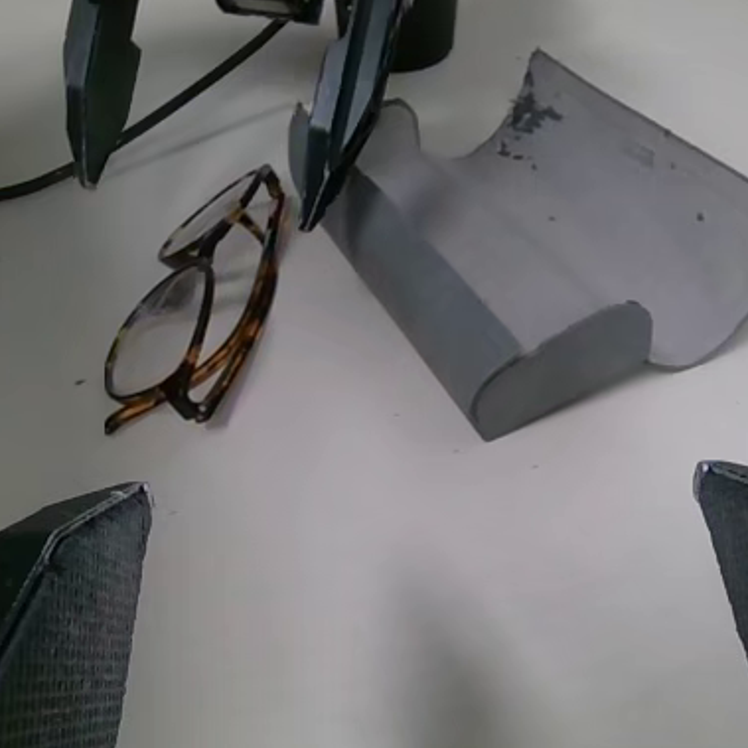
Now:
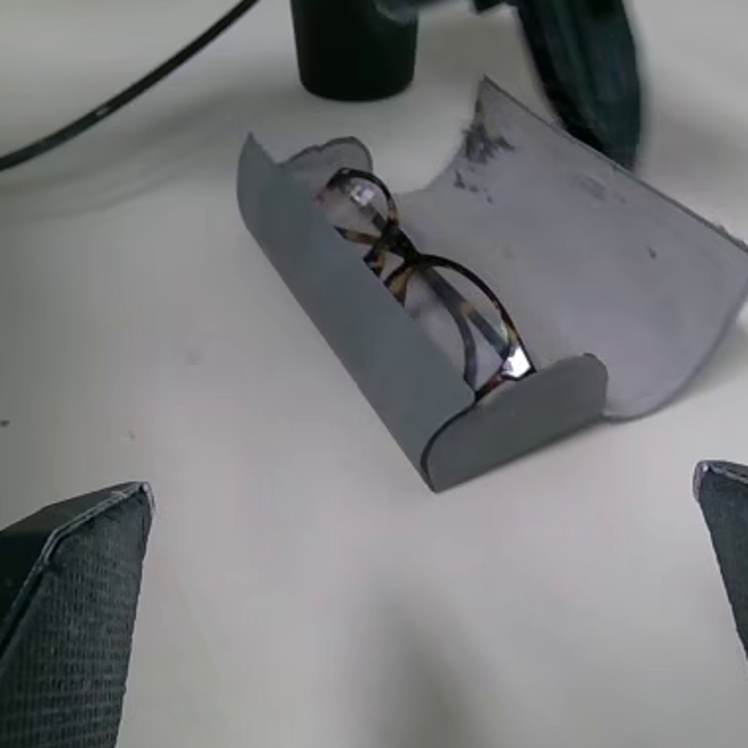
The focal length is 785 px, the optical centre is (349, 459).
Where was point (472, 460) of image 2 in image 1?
[521, 410]
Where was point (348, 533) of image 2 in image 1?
[404, 479]
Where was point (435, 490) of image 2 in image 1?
[485, 438]
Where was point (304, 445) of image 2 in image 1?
[360, 399]
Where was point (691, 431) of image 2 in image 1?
[736, 383]
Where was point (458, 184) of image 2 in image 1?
[503, 152]
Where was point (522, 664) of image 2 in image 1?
[571, 596]
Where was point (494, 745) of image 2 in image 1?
[547, 668]
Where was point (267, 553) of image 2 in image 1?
[328, 498]
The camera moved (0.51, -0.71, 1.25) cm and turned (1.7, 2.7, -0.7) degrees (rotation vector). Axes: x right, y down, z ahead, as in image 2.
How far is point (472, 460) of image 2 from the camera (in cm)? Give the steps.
In image 1: (521, 410)
Lens distortion: small
With the camera's turn undone = (521, 410) rotated by (-1.7, -2.7, 0.7) degrees = (483, 436)
Shift in y = 436 - 460 = -24 px
Pixels from centre = 436 - 459 = -23 px
Depth = (focal length * move down - pixels from centre * move ahead) / shift = (785 * (-0.71) - (-23) * 1.25) / (-24) = (-557.35 - (-28.75)) / (-24) = -528.6 / (-24) = 22.0 cm
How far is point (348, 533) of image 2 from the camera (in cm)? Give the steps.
In image 1: (404, 479)
Lens distortion: small
With the camera's turn undone = (404, 479) rotated by (-1.7, -2.7, 0.7) degrees = (367, 503)
Shift in y = 503 - 533 = -30 px
Pixels from centre = 503 - 459 = 44 px
Depth = (focal length * move down - pixels from centre * move ahead) / shift = (785 * (-0.71) - 44 * 1.25) / (-30) = (-557.35 - 55) / (-30) = -612.35 / (-30) = 20.4 cm
